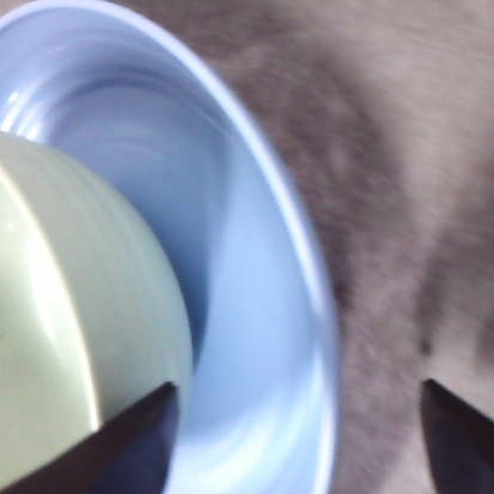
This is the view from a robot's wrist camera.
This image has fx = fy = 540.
To bring the blue plate near (75, 75) to the horizontal middle of the image, push it to the right.
The sideways direction that takes the gripper away from the bowl near (45, 311) is right.
best vertical move in the frame to get closer to the blue plate near (75, 75): up
The blue plate near (75, 75) is the target; the vertical direction the bowl near (45, 311) needs to travel in the image is up.
